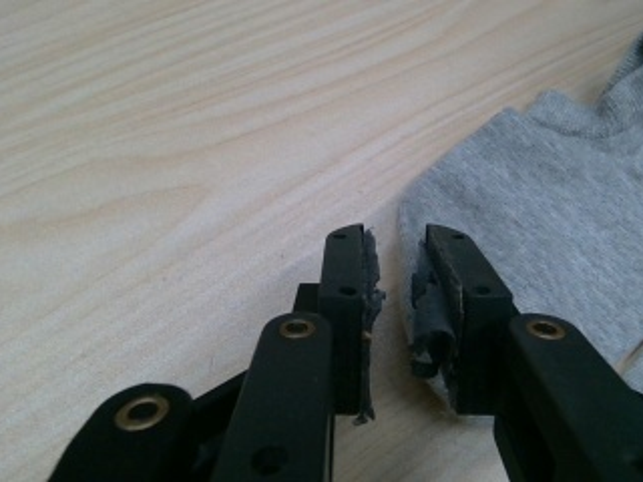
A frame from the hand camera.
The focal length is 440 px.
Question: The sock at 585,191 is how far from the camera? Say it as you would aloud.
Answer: Thirteen centimetres.

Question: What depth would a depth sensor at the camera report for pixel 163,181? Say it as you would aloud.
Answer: Fourteen centimetres.

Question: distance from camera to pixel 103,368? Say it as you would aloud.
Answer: Eleven centimetres.

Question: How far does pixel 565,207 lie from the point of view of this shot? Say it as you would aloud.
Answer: Twelve centimetres.

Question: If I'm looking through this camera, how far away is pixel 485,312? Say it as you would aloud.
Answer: Seven centimetres.

